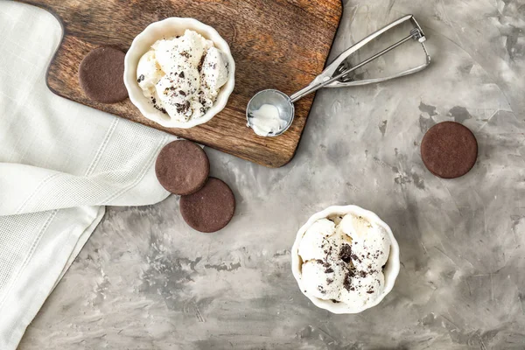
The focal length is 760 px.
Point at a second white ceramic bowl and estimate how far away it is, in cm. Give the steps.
Location: (145, 46)
Edge pixels: (159, 21), (192, 127)
Span in the image = √((192 − 159)² + (127 − 21)²) = 111 px
Actual span ≈ 11.1 cm
Distance from the camera = focal length × actual span ÷ span in the image = 760 × 11.1 ÷ 111 = 76.0 cm
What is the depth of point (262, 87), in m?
0.801
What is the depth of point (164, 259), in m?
0.838
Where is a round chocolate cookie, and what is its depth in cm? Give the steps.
Location: (449, 150)
Edge pixels: (421, 143), (477, 157)
Span in the image = √((477 − 421)² + (157 − 143)²) = 58 px
Actual span ≈ 6.1 cm
Distance from the camera = focal length × actual span ÷ span in the image = 760 × 6.1 ÷ 58 = 79.9 cm
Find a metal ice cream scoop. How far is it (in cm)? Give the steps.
Location: (332, 78)
Edge pixels: (248, 122), (423, 32)
Span in the image = √((423 − 248)² + (122 − 32)²) = 197 px
Actual span ≈ 20.6 cm
Distance from the camera = focal length × actual span ÷ span in the image = 760 × 20.6 ÷ 197 = 79.5 cm
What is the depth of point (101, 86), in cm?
79.3
